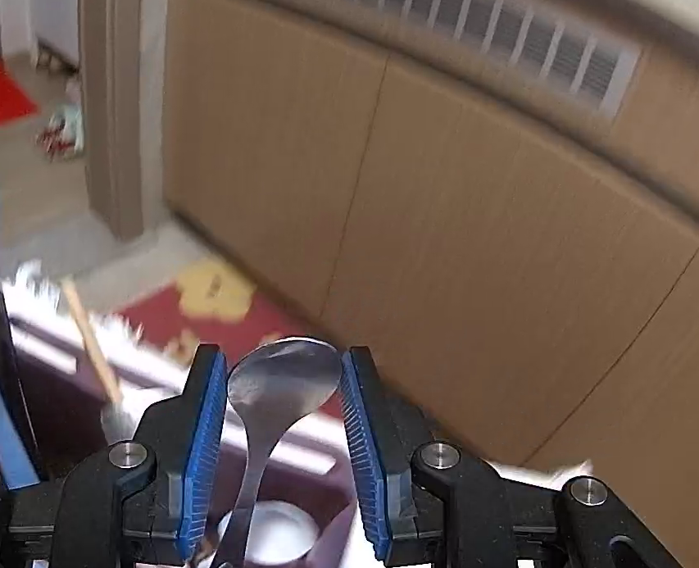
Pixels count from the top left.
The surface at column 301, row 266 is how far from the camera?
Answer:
904 mm
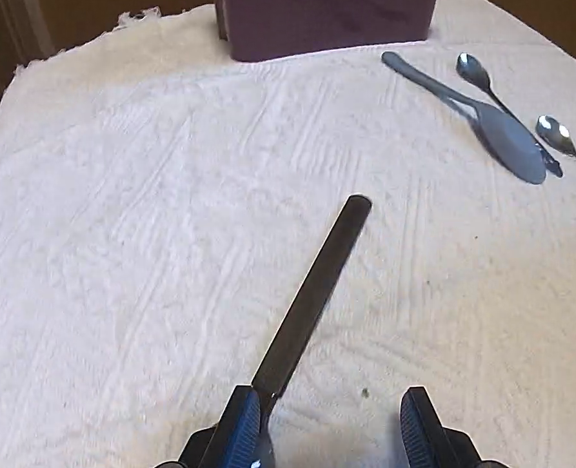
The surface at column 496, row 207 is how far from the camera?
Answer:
193 mm
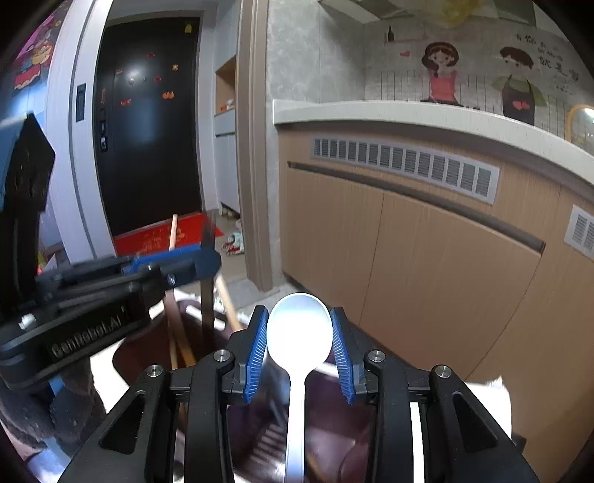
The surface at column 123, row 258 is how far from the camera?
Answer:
127 mm
